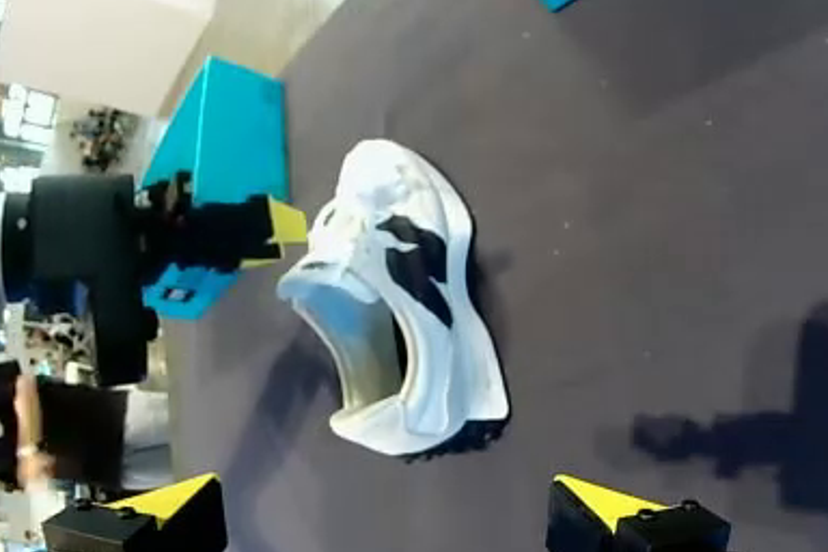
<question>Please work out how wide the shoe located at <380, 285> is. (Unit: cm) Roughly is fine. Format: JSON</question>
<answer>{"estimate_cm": 13}</answer>
